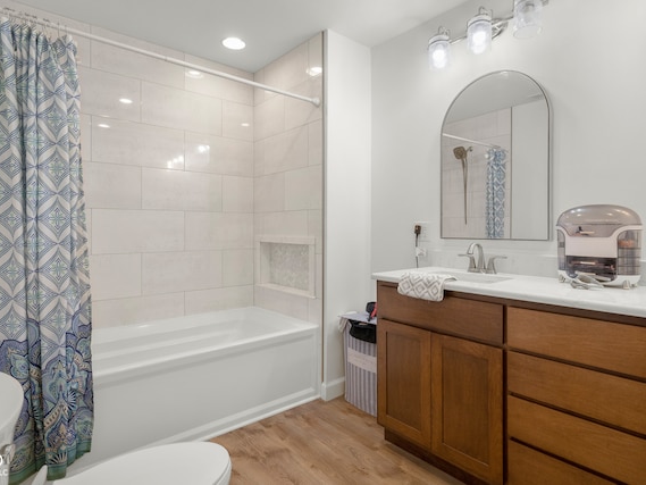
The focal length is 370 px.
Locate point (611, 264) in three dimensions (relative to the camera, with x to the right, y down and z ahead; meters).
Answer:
(1.23, 0.09, 1.58)

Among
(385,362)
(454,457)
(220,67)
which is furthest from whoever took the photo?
(220,67)

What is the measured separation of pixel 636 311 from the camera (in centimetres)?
121

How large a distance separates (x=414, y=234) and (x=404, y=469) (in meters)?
1.41

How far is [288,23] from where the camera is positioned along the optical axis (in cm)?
251

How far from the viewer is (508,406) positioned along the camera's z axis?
1.54 m

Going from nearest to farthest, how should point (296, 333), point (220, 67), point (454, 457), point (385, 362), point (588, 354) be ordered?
point (588, 354)
point (454, 457)
point (385, 362)
point (296, 333)
point (220, 67)

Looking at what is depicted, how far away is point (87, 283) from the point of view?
1.87 metres

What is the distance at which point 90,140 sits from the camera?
2.51 meters

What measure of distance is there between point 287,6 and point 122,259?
2.06 meters

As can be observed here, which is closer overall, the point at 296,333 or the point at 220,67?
the point at 296,333

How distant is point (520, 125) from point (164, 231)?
2529 millimetres

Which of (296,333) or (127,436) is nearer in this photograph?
(127,436)

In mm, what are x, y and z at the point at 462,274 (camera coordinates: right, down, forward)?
(814, 186, 2154)

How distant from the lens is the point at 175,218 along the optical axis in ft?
9.54

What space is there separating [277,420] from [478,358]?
141cm

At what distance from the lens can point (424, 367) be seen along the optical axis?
6.06 ft

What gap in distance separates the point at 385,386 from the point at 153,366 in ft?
4.20

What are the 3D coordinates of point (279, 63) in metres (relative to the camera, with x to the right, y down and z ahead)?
(-0.36, -1.49, 3.05)

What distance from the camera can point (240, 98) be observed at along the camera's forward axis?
325 centimetres

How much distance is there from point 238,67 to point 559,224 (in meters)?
2.78

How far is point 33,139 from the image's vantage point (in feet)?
5.62
